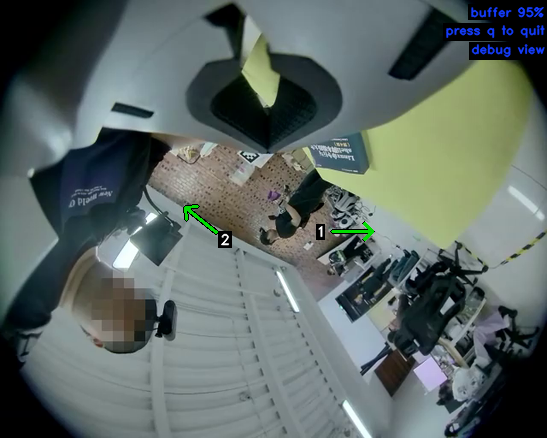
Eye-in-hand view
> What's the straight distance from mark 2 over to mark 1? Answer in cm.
426 cm.
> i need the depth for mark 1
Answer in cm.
264 cm.
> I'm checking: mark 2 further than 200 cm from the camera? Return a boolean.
True
